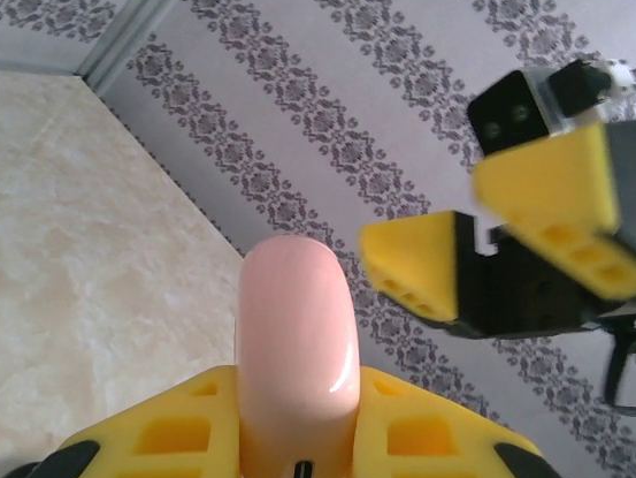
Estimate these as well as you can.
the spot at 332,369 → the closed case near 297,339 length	0.3 inches
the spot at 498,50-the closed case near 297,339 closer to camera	the closed case near 297,339
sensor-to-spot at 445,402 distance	3.0 inches
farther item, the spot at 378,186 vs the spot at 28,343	the spot at 378,186
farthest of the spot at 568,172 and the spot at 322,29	the spot at 322,29
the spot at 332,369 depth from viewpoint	2.7 inches
